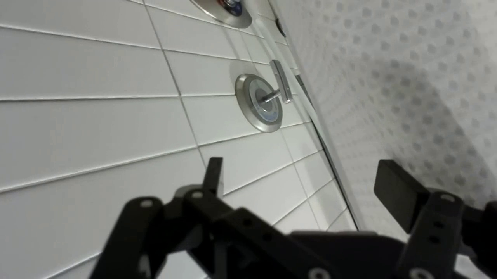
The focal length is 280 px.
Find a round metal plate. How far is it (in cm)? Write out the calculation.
Pixel: (263, 114)
Opposite edges: (242, 74), (275, 130)
Size in pixels = √((275 - 242)² + (130 - 74)²) = 65 px
Real size ≈ 11.6 cm
Depth = focal length × real size / size in pixels = 280 × 11.6 / 65 = 50.0 cm
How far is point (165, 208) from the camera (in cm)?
11.2
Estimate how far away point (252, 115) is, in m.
0.479
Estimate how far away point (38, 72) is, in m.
0.255
